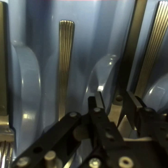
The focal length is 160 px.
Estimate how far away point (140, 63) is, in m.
0.163
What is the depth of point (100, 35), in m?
0.149
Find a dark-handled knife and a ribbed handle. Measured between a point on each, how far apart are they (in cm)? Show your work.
Dark-handled knife: at (132, 42), depth ≈ 15.0 cm
Ribbed handle: at (66, 47), depth ≈ 15.3 cm
Offset across the image ≈ 6.3 cm
Depth offset = 15.3 - 15.0 = 0.3 cm
Total distance = √(offset across the image² + depth offset²) = √(6.3² + 0.3²) = 6.3 cm
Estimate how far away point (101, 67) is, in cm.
16.2
